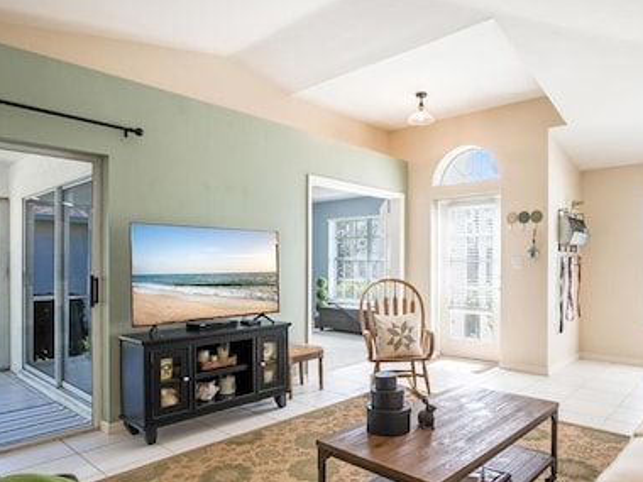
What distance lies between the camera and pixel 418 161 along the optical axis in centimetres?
597

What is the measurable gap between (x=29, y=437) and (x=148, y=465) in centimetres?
103

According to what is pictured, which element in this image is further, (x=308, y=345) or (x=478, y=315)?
(x=478, y=315)

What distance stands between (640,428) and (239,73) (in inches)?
164

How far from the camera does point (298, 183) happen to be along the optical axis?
4.72 metres

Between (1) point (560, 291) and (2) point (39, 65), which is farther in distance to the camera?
(1) point (560, 291)

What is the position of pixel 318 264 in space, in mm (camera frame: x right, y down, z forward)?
(-8, 460, 9031)

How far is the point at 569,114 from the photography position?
4.42m

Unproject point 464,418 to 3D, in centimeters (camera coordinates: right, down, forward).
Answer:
(70, 86, 221)

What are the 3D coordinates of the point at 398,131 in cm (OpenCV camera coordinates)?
(105, -145, 621)

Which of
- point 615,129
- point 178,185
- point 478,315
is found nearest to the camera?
point 178,185

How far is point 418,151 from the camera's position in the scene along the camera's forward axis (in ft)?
19.6

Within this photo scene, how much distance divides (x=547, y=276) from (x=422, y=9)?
2980mm

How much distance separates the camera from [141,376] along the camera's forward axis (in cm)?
326

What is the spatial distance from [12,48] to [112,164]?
2.85 feet

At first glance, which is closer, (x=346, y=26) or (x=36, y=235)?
(x=346, y=26)

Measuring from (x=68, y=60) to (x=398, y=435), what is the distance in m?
3.38

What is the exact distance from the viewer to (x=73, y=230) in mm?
4016

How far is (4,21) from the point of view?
329 centimetres

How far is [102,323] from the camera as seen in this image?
3.49 metres

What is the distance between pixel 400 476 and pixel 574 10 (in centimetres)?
309

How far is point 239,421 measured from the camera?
3.62 m

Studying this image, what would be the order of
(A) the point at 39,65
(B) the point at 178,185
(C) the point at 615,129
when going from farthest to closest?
(C) the point at 615,129
(B) the point at 178,185
(A) the point at 39,65
